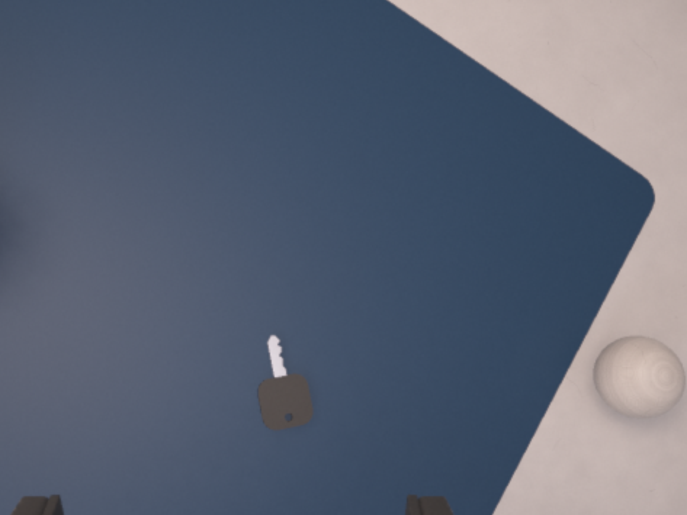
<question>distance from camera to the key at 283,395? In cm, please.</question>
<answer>~34.5 cm</answer>
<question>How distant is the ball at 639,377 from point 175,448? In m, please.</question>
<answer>~0.232 m</answer>
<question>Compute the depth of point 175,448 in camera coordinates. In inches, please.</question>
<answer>~13.0 in</answer>
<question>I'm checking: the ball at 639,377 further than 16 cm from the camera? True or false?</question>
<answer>true</answer>
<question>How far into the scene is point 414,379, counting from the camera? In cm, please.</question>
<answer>~36.6 cm</answer>
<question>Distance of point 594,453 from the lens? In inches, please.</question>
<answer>~15.0 in</answer>
